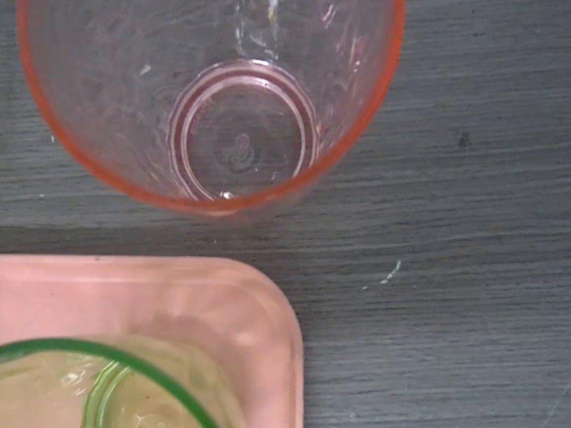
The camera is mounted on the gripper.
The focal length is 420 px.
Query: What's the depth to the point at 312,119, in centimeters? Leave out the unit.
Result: 18.4
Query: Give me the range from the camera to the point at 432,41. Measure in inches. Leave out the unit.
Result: 7.5
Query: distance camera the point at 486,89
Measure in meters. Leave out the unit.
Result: 0.188
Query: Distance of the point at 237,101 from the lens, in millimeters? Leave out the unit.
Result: 186
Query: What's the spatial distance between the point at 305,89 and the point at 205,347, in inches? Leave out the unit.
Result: 4.3
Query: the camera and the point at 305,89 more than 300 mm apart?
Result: no
